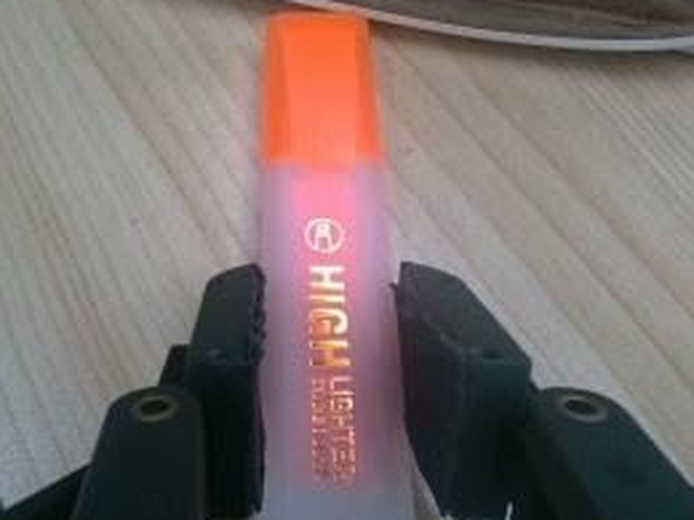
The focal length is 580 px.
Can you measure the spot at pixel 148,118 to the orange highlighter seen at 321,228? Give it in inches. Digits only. 2.4
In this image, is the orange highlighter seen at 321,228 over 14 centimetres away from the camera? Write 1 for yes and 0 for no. 0
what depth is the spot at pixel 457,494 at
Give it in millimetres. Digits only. 75
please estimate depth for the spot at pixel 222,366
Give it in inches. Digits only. 2.7
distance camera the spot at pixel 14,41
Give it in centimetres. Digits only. 13.5
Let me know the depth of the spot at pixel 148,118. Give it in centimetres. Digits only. 12.9
